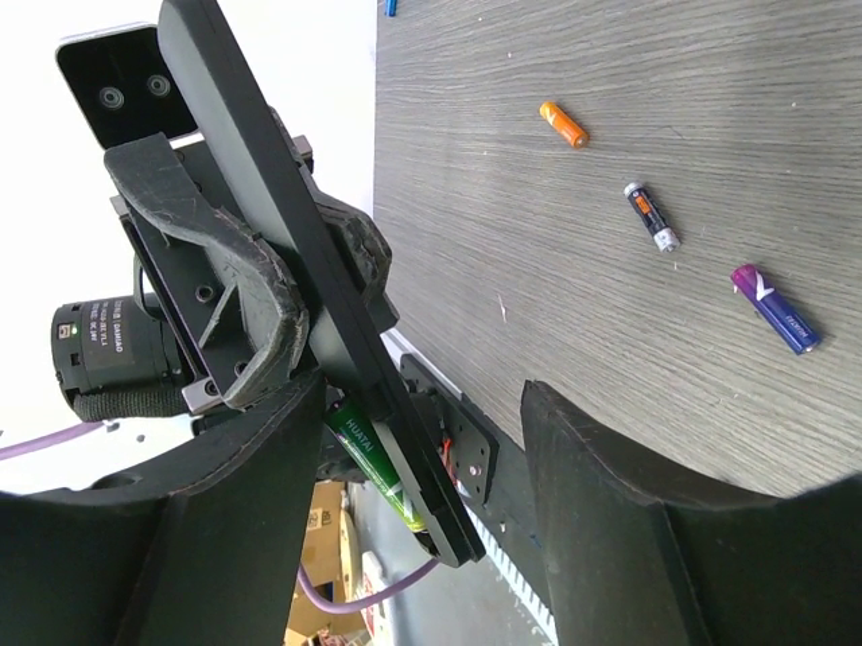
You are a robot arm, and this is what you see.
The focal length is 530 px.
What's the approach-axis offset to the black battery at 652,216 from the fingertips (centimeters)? Something like 13.0 centimeters.
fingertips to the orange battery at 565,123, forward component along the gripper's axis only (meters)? 0.214 meters more.
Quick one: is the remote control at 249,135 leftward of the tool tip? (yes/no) Yes.
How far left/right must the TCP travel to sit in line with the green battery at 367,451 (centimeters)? Just about 1.5 centimeters to the left.
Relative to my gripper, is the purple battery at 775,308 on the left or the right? For the purple battery at 775,308, it's right.
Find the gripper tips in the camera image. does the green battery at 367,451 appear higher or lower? In the camera image, the green battery at 367,451 appears lower than the gripper tips.
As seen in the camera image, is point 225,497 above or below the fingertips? Point 225,497 appears below the fingertips in the camera image.
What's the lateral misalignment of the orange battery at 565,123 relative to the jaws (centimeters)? Maybe 8.1 centimeters to the right.
